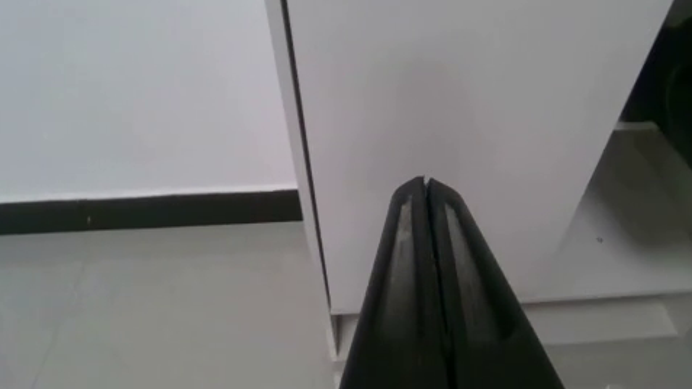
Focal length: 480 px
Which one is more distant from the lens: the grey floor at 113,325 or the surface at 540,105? The grey floor at 113,325.
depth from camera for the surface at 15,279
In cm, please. About 64.2 cm.
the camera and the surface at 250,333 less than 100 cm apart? Yes.
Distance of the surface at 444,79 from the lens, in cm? About 28.1 cm.
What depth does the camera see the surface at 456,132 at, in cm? About 30.9 cm.
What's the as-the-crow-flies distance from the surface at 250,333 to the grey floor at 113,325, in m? About 0.168 m.
